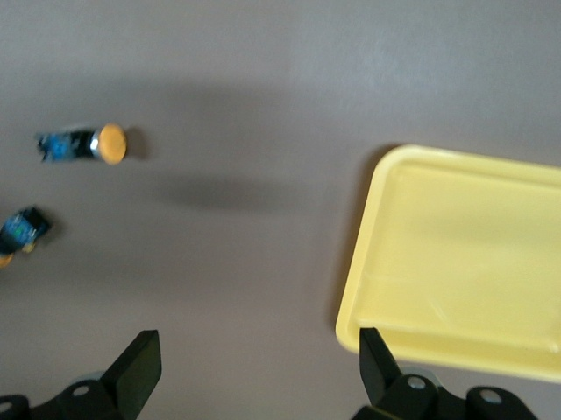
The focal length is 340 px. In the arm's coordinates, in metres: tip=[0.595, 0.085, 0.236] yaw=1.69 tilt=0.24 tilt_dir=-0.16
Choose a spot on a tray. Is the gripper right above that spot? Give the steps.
Tray: pixel (464, 254)
Where the gripper would land: (284, 192)
Offset right in the image ≈ 0.215 m
Offset up in the image ≈ -0.075 m
Image right, in the arm's axes = (cos(yaw), sin(yaw)) = (cos(1.69), sin(1.69)) = (-0.119, 0.993)
Image up, in the arm's axes = (-sin(yaw), cos(yaw)) = (-0.993, -0.119)
Move = offset right × image right + offset up × image up = 0.215 × (-0.119, 0.993) + (-0.075) × (-0.993, -0.119) = (0.049, 0.222) m
Goal = tip + move = (0.595, 0.085) + (0.049, 0.222) = (0.644, 0.307) m
Length of the move = √(0.049² + 0.222²) = 0.227 m
Lined up (within 0.02 m)? 0.227 ≥ 0.02, so no
